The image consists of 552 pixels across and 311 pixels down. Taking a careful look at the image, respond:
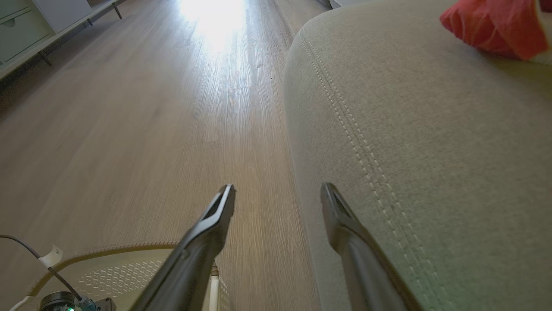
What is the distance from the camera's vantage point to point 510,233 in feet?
0.328

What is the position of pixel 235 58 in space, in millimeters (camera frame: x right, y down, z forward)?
(-201, -487, 1075)

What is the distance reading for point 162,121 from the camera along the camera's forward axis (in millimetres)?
788

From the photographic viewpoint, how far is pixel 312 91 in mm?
275

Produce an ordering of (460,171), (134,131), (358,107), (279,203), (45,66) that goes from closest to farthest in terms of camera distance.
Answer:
(460,171), (358,107), (279,203), (134,131), (45,66)

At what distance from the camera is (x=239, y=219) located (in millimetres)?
495

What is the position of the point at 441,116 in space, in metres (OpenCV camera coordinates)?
(0.118, -0.028, 0.151)

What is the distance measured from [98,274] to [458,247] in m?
0.435

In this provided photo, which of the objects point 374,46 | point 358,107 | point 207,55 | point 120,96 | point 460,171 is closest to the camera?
point 460,171

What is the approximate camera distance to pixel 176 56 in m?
1.187

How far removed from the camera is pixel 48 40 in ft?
3.890

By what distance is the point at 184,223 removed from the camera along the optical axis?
0.502 m

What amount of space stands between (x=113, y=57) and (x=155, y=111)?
847mm

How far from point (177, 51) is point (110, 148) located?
0.771 m

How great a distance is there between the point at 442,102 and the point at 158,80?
3.763 feet

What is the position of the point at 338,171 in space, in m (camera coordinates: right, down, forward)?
(0.056, 0.014, 0.190)

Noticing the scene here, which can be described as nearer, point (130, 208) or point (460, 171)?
point (460, 171)

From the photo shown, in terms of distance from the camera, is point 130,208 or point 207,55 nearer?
point 130,208

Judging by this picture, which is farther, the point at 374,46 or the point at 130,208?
the point at 130,208

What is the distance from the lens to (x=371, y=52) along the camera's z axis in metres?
0.231

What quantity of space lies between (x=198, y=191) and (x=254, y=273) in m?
0.254

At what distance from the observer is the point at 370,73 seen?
21.0cm

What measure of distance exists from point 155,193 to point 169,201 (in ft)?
0.184
